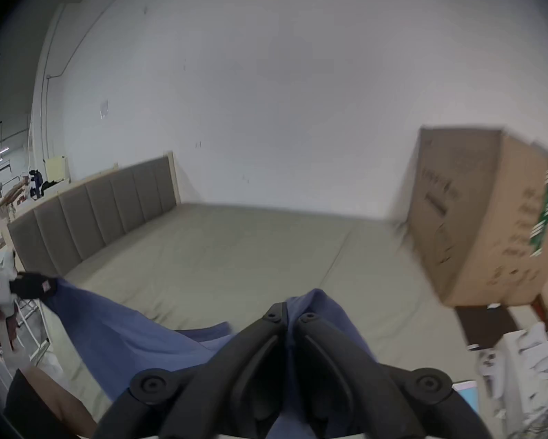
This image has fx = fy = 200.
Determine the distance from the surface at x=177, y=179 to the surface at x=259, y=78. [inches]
35.6
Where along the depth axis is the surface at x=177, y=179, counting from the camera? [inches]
52.8
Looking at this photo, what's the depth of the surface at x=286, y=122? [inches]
37.2
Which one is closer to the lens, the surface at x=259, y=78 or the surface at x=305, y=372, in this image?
surface at x=305, y=372
